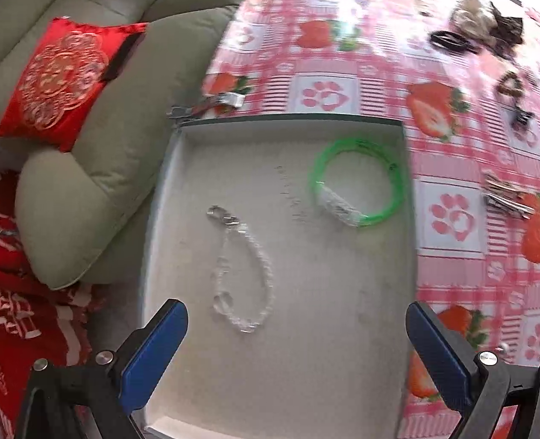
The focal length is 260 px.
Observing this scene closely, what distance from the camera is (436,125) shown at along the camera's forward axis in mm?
219

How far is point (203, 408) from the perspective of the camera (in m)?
0.19

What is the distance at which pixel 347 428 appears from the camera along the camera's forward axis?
0.16 m

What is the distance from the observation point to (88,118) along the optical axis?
505 millimetres

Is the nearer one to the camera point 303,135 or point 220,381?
point 220,381

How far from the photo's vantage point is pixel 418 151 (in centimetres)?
21.6

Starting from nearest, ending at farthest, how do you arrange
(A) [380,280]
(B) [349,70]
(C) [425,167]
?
(A) [380,280] → (C) [425,167] → (B) [349,70]

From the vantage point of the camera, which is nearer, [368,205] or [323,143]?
[368,205]

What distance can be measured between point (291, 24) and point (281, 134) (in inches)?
8.40

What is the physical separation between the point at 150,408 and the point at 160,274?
127 mm

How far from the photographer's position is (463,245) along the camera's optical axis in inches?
7.26

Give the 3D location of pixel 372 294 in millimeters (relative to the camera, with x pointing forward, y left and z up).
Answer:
(189, -79, -59)

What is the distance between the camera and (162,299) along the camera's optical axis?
21.5 cm

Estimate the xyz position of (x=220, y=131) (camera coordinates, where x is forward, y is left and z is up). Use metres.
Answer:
(0.239, 0.048, 0.083)

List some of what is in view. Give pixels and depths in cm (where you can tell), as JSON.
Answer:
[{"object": "metal clasp", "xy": [223, 216], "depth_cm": 23.1}, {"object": "shallow white tray", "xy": [174, 207], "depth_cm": 23.6}, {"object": "green bangle", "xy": [358, 186]}, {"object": "green armchair", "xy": [93, 164], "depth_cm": 44.8}, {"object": "red cushion", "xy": [63, 78]}, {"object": "metal clip", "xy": [207, 104], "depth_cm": 28.1}]

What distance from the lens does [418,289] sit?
18.5 centimetres

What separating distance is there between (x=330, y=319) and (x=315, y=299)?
0.02 metres

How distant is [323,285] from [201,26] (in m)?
0.60
